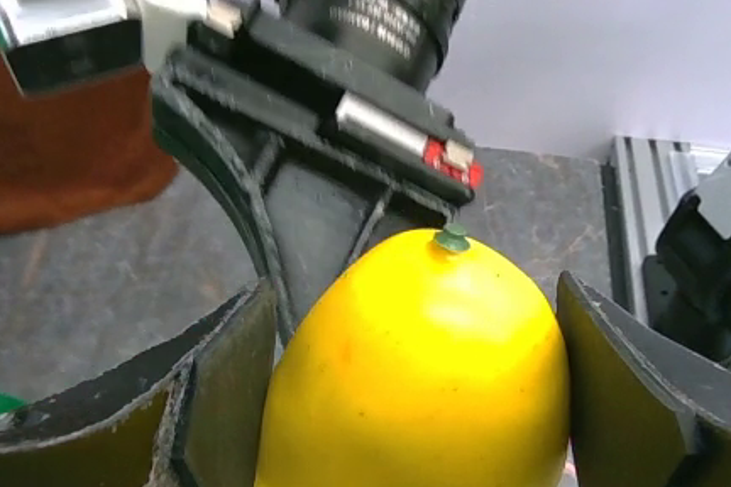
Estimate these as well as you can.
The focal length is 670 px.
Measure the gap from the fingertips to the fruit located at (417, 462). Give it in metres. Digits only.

0.043

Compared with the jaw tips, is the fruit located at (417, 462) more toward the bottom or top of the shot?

bottom

